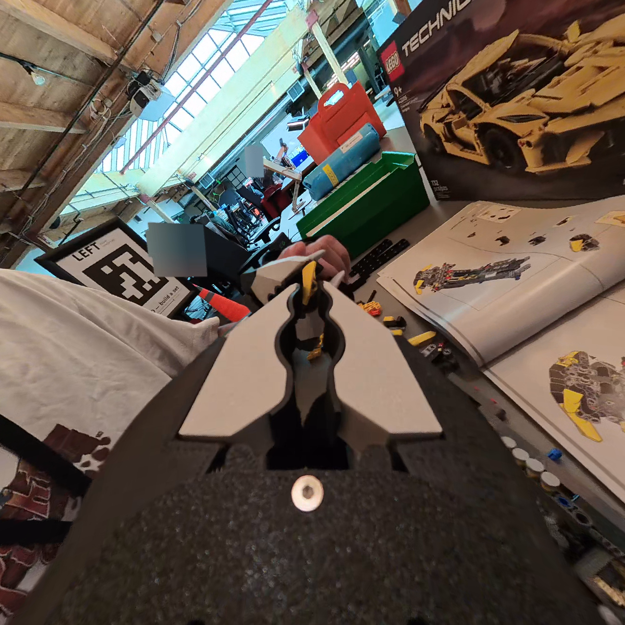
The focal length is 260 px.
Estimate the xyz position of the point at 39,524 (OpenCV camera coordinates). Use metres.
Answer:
(-0.229, 0.178, 0.220)

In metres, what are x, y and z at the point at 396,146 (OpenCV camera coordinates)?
(0.323, -0.636, 1.006)

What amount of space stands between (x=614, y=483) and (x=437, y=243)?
0.340 meters

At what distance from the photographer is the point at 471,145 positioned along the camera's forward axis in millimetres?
366

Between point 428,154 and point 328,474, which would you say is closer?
point 328,474

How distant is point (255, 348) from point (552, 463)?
203 millimetres

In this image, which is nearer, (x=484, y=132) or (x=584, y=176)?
(x=584, y=176)

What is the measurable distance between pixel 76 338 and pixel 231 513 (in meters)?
0.388

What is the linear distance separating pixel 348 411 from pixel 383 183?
0.511 meters

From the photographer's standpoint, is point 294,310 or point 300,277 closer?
point 294,310

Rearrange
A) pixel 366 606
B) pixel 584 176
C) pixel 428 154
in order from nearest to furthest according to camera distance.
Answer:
pixel 366 606
pixel 584 176
pixel 428 154

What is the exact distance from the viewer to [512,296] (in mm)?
232

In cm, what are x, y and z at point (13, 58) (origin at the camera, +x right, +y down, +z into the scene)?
(-319.9, -271.5, 280.3)

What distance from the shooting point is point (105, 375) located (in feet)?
1.052

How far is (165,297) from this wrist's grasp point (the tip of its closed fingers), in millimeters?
784

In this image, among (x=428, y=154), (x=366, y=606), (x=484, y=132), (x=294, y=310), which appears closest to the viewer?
(x=366, y=606)

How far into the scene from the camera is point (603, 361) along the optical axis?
187 mm

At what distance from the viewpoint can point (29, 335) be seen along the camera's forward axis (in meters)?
0.287

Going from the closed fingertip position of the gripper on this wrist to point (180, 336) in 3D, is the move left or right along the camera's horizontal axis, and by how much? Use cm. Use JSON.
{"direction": "left", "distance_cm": 21.1}

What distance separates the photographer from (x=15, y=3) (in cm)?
230.4

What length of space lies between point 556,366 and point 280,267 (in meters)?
0.224

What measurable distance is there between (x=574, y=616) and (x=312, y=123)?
1542 millimetres

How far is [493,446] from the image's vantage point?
61 mm

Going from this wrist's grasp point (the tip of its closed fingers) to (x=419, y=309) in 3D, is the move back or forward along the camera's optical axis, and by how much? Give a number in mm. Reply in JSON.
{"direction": "forward", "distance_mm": 175}

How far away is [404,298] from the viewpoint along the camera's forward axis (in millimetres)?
376

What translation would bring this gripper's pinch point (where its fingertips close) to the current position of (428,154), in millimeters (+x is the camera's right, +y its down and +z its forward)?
(199, -255, 296)

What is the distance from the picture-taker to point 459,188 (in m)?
0.442
